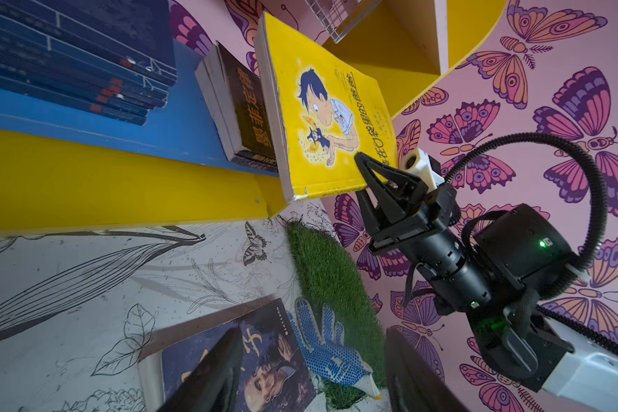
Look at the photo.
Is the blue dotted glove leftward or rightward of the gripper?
Right.
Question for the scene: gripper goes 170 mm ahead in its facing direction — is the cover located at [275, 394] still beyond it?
No.
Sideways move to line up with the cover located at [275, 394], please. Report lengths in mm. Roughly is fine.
Left: 47 mm.
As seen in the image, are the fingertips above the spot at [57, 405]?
Yes.
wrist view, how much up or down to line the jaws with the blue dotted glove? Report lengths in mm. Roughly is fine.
Down: 302 mm.
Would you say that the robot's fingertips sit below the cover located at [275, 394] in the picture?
No.
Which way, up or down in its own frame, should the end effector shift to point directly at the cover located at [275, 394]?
Down.
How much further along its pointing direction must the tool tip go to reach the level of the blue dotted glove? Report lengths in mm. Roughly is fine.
Around 183 mm.
